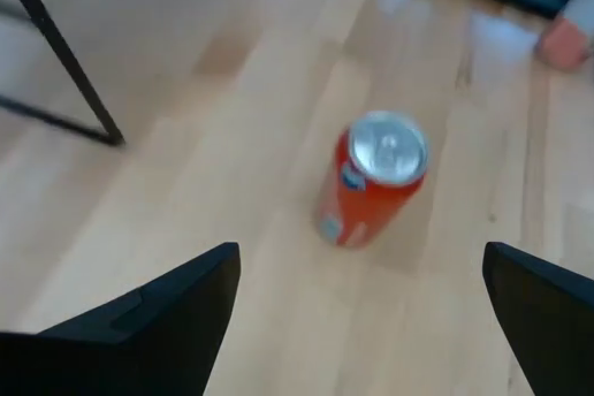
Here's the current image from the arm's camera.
If the gripper moves 5.6 cm in the direction it points, is it still short of the can, or not? yes
The can is to the right of the end effector, true? yes
